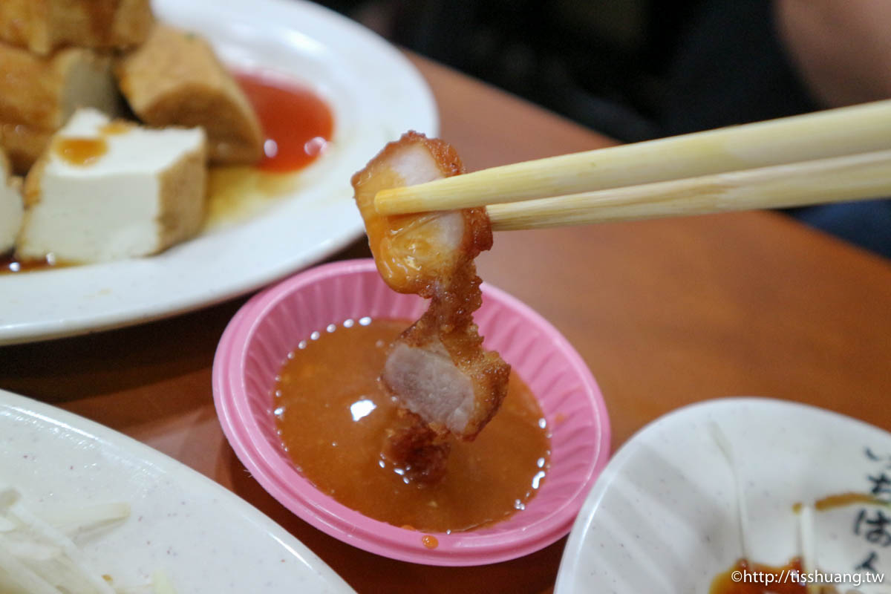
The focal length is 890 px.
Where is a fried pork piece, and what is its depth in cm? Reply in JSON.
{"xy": [451, 289], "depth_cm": 15.7}
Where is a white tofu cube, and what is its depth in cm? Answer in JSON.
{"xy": [112, 191], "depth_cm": 21.8}
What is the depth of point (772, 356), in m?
0.244
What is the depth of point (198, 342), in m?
0.206
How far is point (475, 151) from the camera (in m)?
0.294
